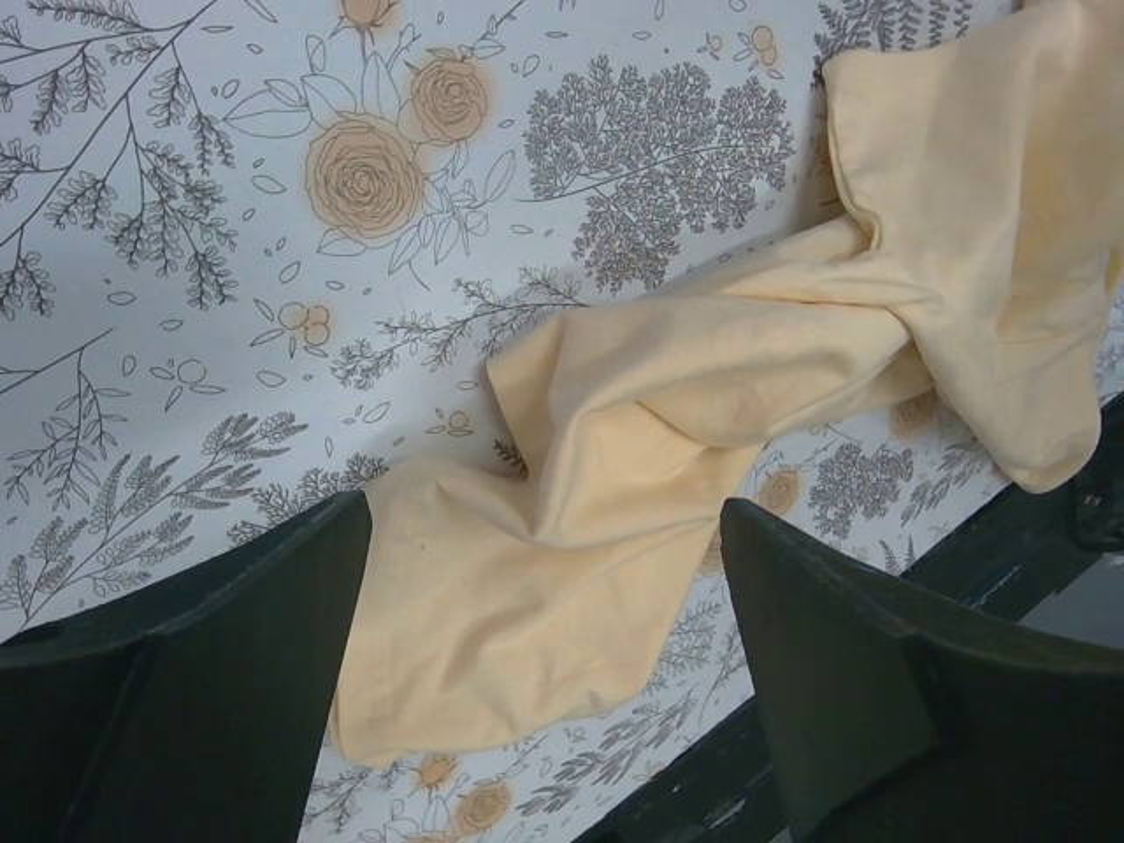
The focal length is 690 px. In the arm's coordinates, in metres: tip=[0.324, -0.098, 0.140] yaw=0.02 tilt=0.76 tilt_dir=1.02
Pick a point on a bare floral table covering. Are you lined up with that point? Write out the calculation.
Bare floral table covering: pixel (283, 218)
Going straight down, the gripper lands at: (391, 400)
Offset right in the image ≈ -0.034 m
Offset up in the image ≈ 0.064 m
Image right, in the arm's axes = (cos(yaw), sin(yaw)) = (cos(0.02), sin(0.02)) = (1.000, 0.020)
Image up, in the arm's axes = (-sin(yaw), cos(yaw)) = (-0.020, 1.000)
Move = offset right · image right + offset up · image up = -0.034 · (1.000, 0.020) + 0.064 · (-0.020, 1.000) = (-0.035, 0.063) m
Goal = tip + move = (0.324, -0.098) + (-0.035, 0.063) = (0.289, -0.035) m
Length of the move = √((-0.035)² + 0.063²) = 0.072 m
Lined up (within 0.02 m)? 0.072 ≥ 0.02, so no
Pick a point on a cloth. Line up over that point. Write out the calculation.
Cloth: pixel (520, 601)
Going straight down, the gripper lands at: (391, 400)
Offset right in the image ≈ 0.043 m
Offset up in the image ≈ -0.084 m
Image right, in the arm's axes = (cos(yaw), sin(yaw)) = (cos(0.02), sin(0.02)) = (1.000, 0.020)
Image up, in the arm's axes = (-sin(yaw), cos(yaw)) = (-0.020, 1.000)
Move = offset right · image right + offset up · image up = 0.043 · (1.000, 0.020) + (-0.084) · (-0.020, 1.000) = (0.045, -0.083) m
Goal = tip + move = (0.324, -0.098) + (0.045, -0.083) = (0.369, -0.181) m
Length of the move = √(0.045² + (-0.083)²) = 0.094 m
Lined up before moving (within 0.02 m)? 0.094 ≥ 0.02, so no
